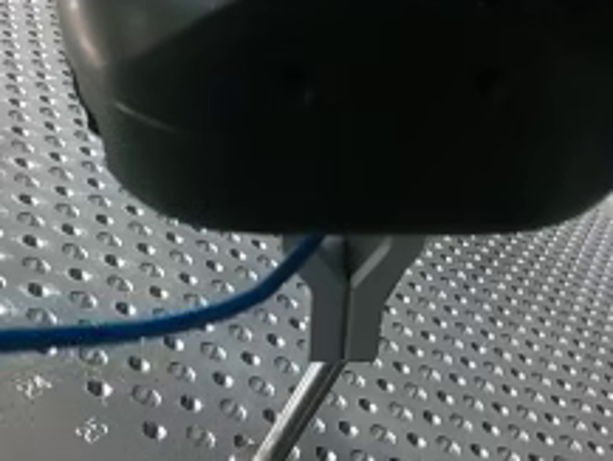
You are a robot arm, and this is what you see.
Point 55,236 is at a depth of 11.6 inches.
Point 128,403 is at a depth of 9.3 inches.
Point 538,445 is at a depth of 12.8 inches.
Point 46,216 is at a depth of 11.9 inches.
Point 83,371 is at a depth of 9.4 inches.
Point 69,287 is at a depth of 10.7 inches.
